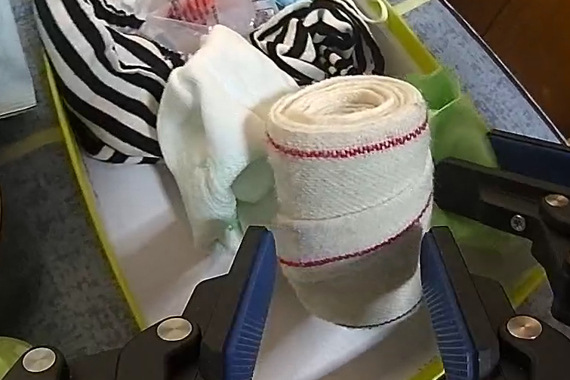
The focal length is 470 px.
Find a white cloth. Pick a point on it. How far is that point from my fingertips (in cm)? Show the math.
Where the fingertips would meet: at (342, 243), depth ≈ 13.1 cm
White cloth: at (348, 144), depth ≈ 11.3 cm
Forward = object depth - fingertip depth = 11.3 - 13.1 = -1.8 cm
Right of the fingertips ≈ 0.2 cm
Down from the fingertips ≈ -2.9 cm
Straight-line distance = √(forward² + right² + down²) = √((-1.8)² + 0.2² + (-2.9)²) = 3.4 cm
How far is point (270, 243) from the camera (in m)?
0.113
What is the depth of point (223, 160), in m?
0.135
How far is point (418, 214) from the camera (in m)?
0.124
